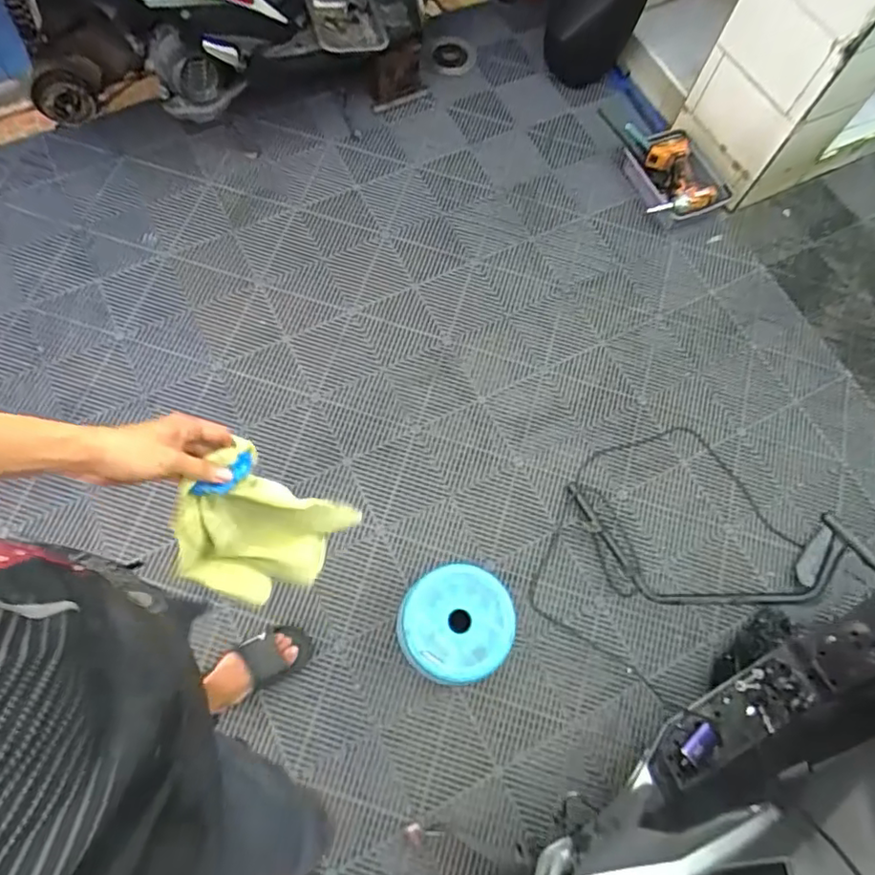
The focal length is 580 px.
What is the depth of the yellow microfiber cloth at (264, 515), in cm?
73.9
